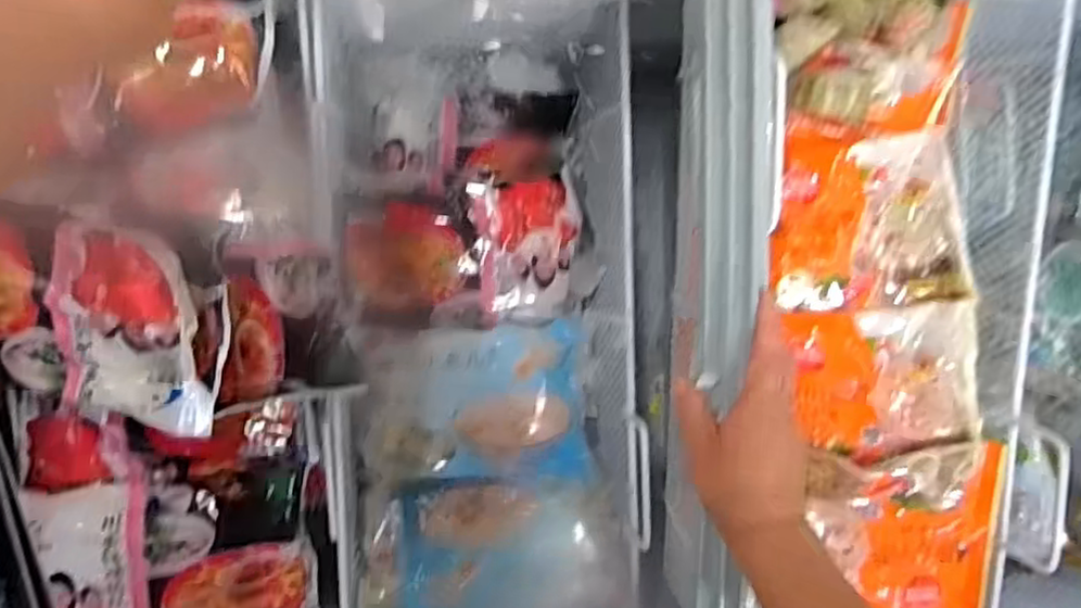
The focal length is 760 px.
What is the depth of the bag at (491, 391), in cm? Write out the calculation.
Edges: (366, 404), (584, 403)
Real size ≈ 20.9 cm
Apparent size = √((584 - 366)² + (404 - 403)²) = 218 px
Depth = focal length × real size / apparent size = 760 × 20.9 / 218 = 72.9 cm
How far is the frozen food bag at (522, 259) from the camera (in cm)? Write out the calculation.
Edges: (530, 180), (530, 322)
Real size ≈ 13.5 cm
Apparent size = 322 - 180 = 142 px
Depth = focal length × real size / apparent size = 760 × 13.5 / 142 = 72.3 cm
